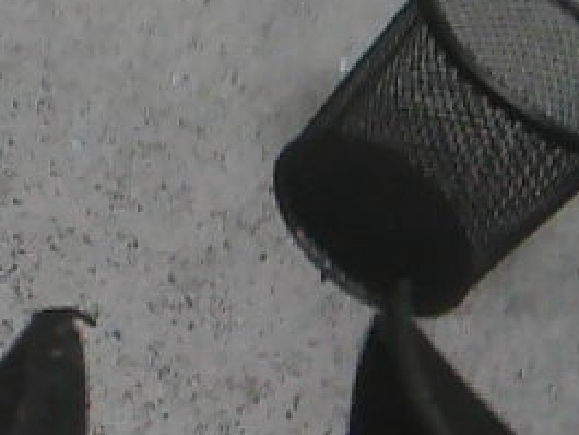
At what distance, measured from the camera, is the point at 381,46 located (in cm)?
34.2

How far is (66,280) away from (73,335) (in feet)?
0.63

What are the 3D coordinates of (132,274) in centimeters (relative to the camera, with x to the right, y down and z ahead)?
(-4.6, 1.7, 31.8)

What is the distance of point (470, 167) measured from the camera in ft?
1.09

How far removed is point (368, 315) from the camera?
1.180ft

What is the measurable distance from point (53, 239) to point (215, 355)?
0.06 meters

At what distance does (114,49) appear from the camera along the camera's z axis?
375 mm

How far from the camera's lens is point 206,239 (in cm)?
34.2

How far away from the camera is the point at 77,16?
1.235ft

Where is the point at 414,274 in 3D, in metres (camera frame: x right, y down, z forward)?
(0.041, 0.018, 0.363)

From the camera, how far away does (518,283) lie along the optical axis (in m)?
0.42

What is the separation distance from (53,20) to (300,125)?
100 millimetres

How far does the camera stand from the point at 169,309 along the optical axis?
31.8 centimetres

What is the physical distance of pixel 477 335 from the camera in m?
0.38

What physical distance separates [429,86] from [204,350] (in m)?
0.10

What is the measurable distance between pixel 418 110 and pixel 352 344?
3.02 inches

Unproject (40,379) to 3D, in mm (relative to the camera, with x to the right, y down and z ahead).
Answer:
(-22, 14, 98)
